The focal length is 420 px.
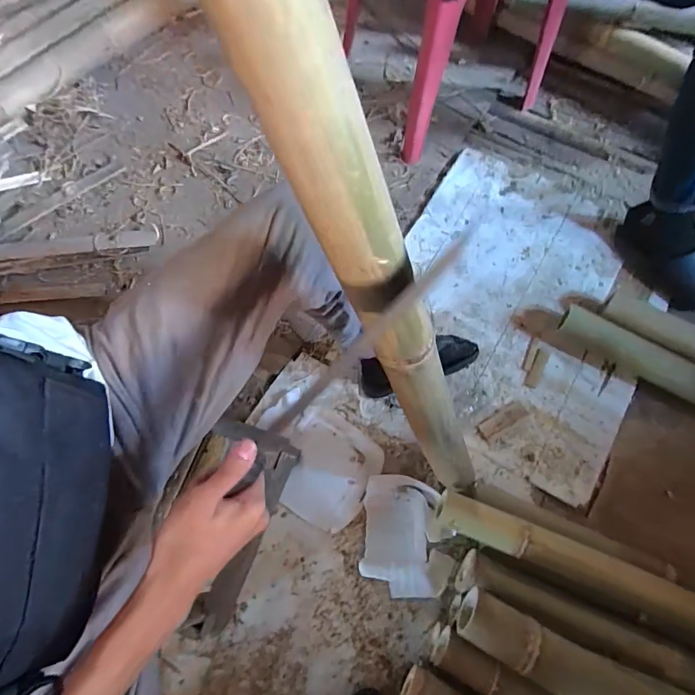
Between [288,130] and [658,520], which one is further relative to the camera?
[658,520]

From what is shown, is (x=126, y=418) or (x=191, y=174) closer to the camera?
(x=126, y=418)

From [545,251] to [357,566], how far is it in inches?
32.60

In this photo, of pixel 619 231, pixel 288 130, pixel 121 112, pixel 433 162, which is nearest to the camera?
pixel 288 130

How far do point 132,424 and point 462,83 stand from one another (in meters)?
1.280

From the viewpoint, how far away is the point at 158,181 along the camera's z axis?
1136mm

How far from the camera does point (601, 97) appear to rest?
3.908 feet

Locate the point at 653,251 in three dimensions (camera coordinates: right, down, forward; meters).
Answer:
(0.698, -0.219, 0.931)

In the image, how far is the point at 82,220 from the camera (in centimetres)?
110.3

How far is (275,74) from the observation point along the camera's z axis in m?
0.247

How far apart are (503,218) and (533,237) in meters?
0.087

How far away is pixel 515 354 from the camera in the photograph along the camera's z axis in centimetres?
90.3

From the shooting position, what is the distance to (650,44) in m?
1.066

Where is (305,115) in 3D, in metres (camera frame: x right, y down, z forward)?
(-0.025, -0.142, 0.262)

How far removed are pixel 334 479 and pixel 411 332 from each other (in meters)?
0.485

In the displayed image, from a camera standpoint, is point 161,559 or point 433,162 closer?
point 161,559

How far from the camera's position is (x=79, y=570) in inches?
13.61

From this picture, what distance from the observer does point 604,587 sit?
2.179 ft

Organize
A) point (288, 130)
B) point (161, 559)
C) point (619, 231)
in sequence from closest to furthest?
point (288, 130), point (161, 559), point (619, 231)

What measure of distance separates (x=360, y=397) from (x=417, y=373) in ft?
1.346

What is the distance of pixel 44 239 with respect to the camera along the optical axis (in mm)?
1069

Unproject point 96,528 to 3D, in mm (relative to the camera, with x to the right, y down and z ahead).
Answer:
(-224, 163, 374)

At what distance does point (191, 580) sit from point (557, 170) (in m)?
1.220
